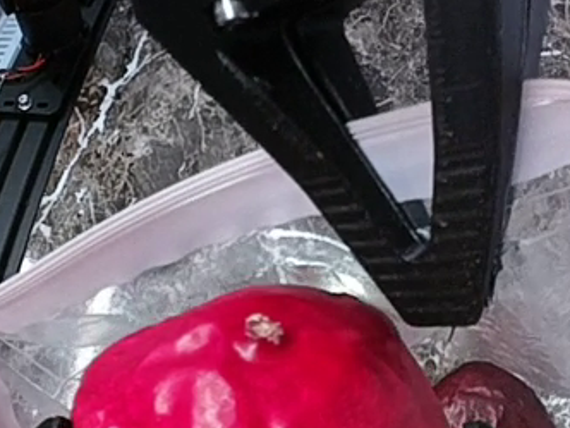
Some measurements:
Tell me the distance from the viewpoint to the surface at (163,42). approx. 10 centimeters
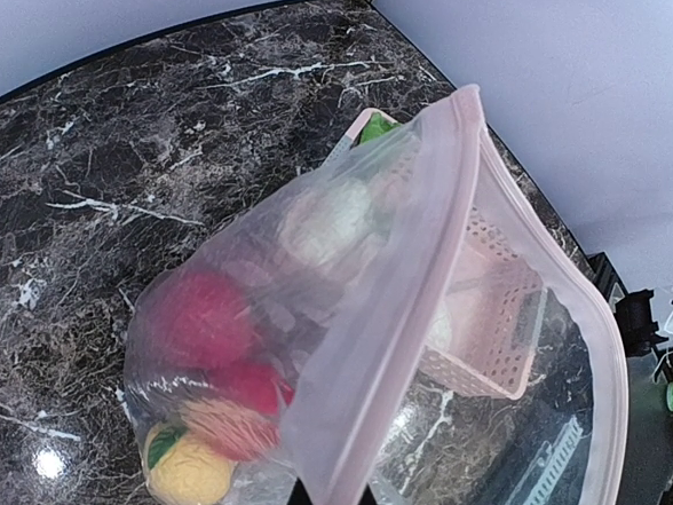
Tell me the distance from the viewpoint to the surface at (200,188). approx. 40 centimeters
